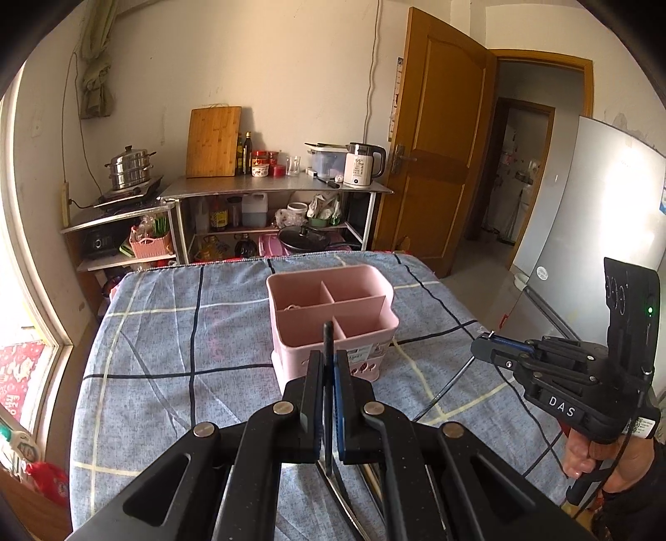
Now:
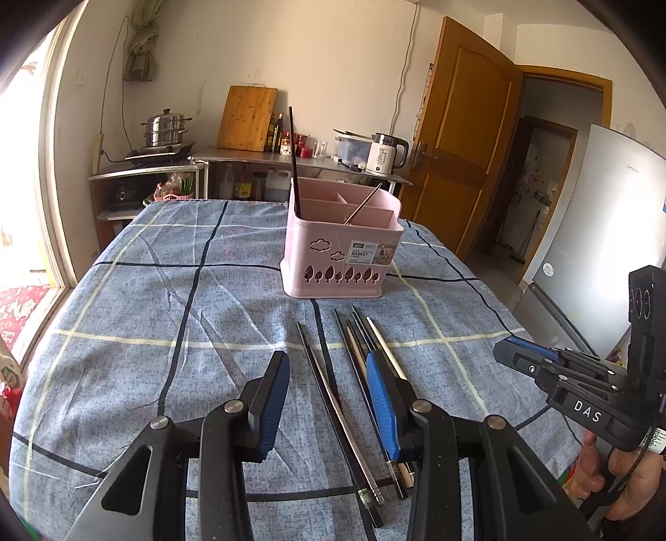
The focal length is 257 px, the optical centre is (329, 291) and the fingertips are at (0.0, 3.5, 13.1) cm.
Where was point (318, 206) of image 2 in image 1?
[303, 315]
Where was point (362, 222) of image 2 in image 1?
[352, 319]
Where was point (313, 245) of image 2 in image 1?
[304, 363]
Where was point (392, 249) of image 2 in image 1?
[387, 344]
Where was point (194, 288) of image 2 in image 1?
[192, 406]
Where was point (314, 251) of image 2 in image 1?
[305, 367]
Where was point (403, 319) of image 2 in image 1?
[403, 404]
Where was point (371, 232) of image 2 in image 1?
[364, 338]
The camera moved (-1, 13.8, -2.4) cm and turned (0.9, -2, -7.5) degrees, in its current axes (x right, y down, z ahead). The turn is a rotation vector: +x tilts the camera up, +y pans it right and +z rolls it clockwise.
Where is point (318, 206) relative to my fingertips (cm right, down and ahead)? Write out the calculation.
Same point in image 1: (303, 315)
Lens distortion: small
Without the rotation = (303, 315) rotated by (-0.9, 2, 7.5) degrees = (309, 316)
Shift in y = 316 − 206 = 110 px
Pixels from centre = 316 − 291 = 25 px
Depth = (focal length × move down − pixels from centre × move ahead) / shift = (257 × 13.8 − 25 × (-2.4)) / 110 = (3546.6 − (-60)) / 110 = 3606.6 / 110 = 32.8 cm
Right of the camera ≈ -1.5 cm
Down from the camera ≈ -11.3 cm
From the fingertips = (right, down, depth) − fingertips = (-1.5, -11.3, 32.8) − (0.0, 3.5, 13.1) = (-1.5, -14.8, 19.7) cm
Between the fingers? no
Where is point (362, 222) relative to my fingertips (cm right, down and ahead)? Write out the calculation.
Same point in image 1: (352, 319)
Lens distortion: small
Without the rotation = (352, 319) rotated by (-0.9, 2, 7.5) degrees = (357, 327)
Shift in y = 327 − 222 = 105 px
Pixels from centre = 327 − 291 = 36 px
Depth = (focal length × move down − pixels from centre × move ahead) / shift = (257 × 13.8 − 36 × (-2.4)) / 105 = (3546.6 − (-86.4)) / 105 = 3633 / 105 = 34.6 cm
Right of the camera ≈ 4.6 cm
Down from the camera ≈ -9.7 cm
From the fingertips = (right, down, depth) − fingertips = (4.6, -9.7, 34.6) − (0.0, 3.5, 13.1) = (4.6, -13.2, 21.5) cm
Between the fingers? no
